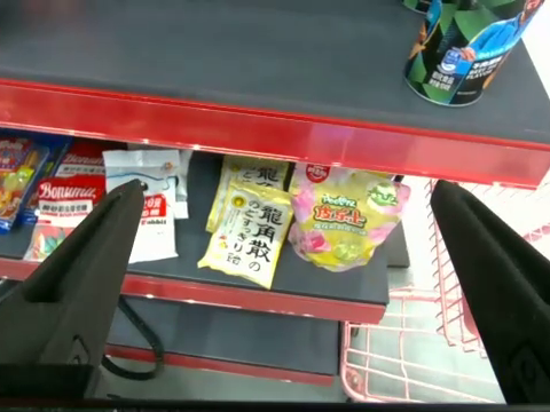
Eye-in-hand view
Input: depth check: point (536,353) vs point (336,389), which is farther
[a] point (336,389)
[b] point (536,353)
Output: a
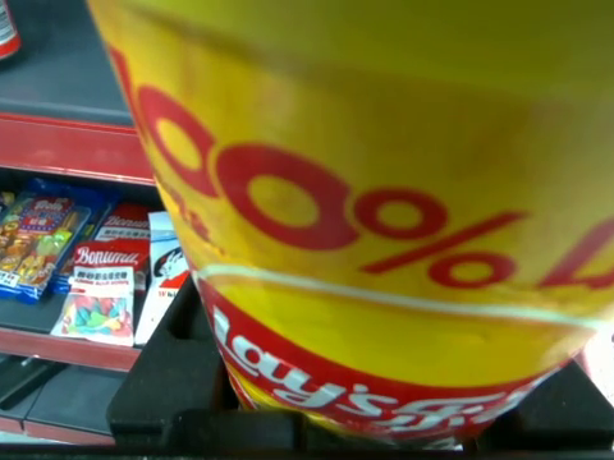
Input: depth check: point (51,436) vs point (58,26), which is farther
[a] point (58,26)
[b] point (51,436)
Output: b
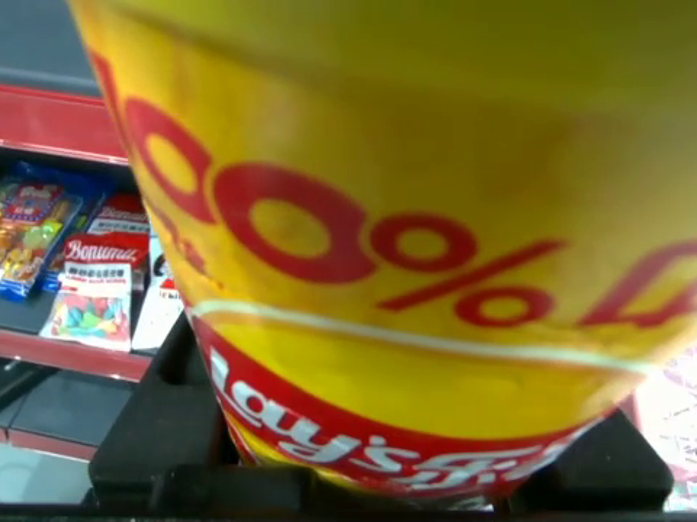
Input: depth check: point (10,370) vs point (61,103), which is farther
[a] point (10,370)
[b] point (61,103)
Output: a
